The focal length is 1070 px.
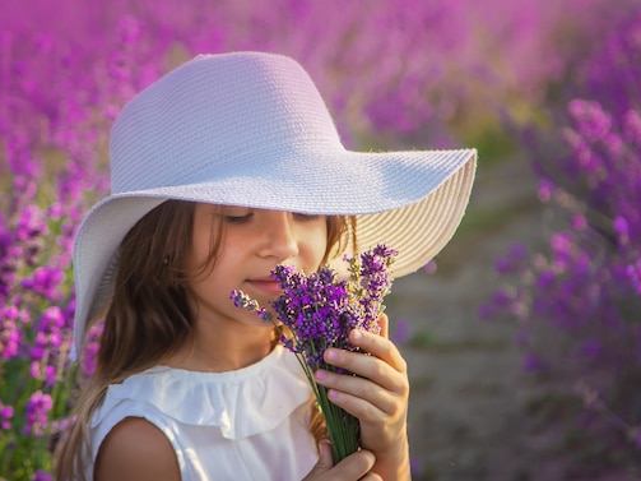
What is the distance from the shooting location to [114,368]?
7.10 ft

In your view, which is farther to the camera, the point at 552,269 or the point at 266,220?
the point at 552,269

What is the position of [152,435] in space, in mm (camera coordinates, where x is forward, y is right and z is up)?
(1984, -311, -360)

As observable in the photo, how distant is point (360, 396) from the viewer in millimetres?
1713

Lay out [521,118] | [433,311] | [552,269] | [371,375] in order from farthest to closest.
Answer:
[521,118]
[433,311]
[552,269]
[371,375]

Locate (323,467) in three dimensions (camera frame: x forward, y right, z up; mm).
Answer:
(1817, 4, -384)

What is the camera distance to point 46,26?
554 centimetres

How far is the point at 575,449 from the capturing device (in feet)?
10.7

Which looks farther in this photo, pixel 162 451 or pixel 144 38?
pixel 144 38

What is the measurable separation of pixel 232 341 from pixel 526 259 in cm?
262

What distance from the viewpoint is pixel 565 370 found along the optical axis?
375 centimetres

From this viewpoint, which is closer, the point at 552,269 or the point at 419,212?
the point at 419,212

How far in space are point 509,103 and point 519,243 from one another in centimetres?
225

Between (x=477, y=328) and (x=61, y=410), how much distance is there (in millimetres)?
2231

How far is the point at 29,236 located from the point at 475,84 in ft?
16.9

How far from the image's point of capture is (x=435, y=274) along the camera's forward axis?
193 inches

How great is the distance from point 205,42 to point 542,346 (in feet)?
6.49

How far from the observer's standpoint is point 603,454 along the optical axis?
3.18 metres

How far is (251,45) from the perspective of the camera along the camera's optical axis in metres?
5.03

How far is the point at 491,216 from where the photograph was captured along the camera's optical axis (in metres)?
5.41

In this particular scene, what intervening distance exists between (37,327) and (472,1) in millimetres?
6545

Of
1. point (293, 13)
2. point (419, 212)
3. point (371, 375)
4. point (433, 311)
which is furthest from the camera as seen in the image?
point (293, 13)

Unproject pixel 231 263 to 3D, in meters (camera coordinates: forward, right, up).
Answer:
(1.93, -0.16, -0.04)
